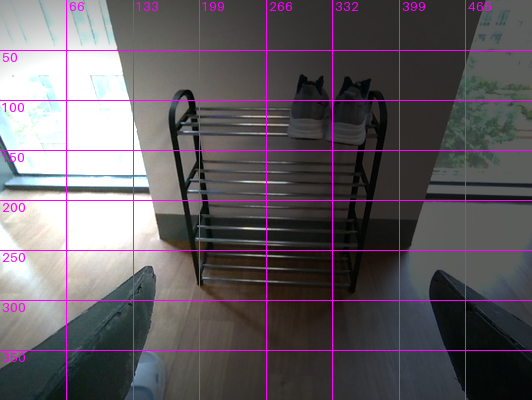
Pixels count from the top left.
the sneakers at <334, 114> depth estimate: 27.7 inches
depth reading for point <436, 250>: 44.7 inches
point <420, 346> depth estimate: 32.5 inches
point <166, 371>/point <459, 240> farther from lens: Point <459, 240>
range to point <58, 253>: 43.9 inches
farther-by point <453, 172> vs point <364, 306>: 22.7 inches
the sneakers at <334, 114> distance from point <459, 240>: 31.4 inches
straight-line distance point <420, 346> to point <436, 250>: 16.4 inches
